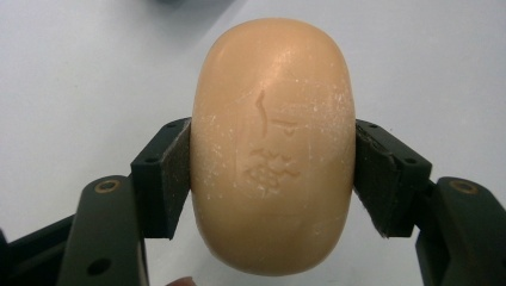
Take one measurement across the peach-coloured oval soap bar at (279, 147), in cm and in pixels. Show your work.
Actual size ≈ 5.3 cm
Edges: (191, 147), (353, 147)
Size in pixels = 353 - 191 = 162 px
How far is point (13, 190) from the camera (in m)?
0.19
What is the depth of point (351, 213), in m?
0.19
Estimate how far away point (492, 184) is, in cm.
19.4
